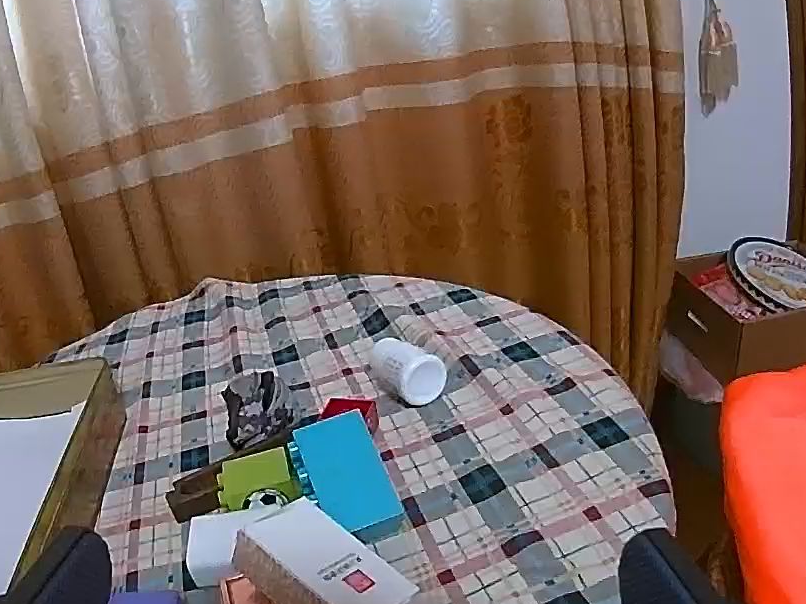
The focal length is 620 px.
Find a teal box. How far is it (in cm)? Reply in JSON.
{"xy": [337, 461], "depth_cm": 31.0}
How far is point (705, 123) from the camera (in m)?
1.00
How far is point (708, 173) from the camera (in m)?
1.05
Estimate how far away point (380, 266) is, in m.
0.84
